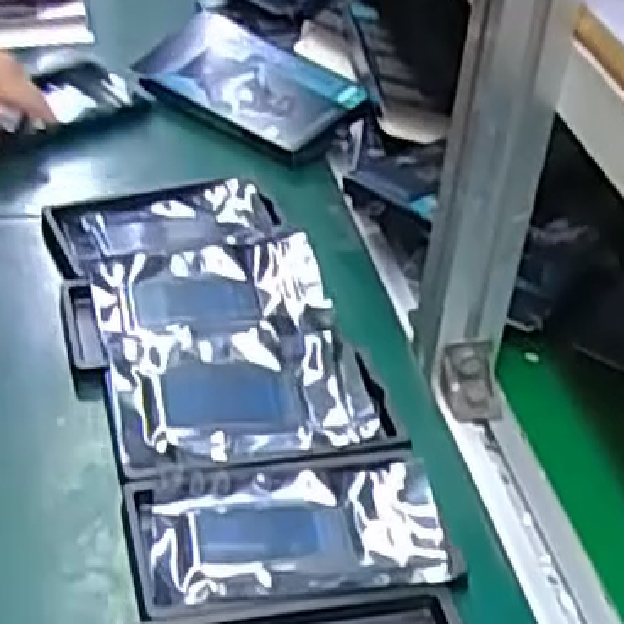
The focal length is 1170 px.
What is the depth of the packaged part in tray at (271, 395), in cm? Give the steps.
Opposite edges: (109, 420), (381, 385)
Real size: about 15.7 cm
Size in the image = sqrt((381 - 109)^2 + (420 - 385)^2) = 274 px
Distance = focal length * real size / size in the image = 1170 * 15.7 / 274 = 67.0 cm
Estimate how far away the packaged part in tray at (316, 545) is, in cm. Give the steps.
Opposite edges: (129, 553), (441, 517)
Real size: about 16.0 cm
Size in the image = sqrt((441 - 129)^2 + (553 - 517)^2) = 314 px
Distance = focal length * real size / size in the image = 1170 * 16.0 / 314 = 59.6 cm
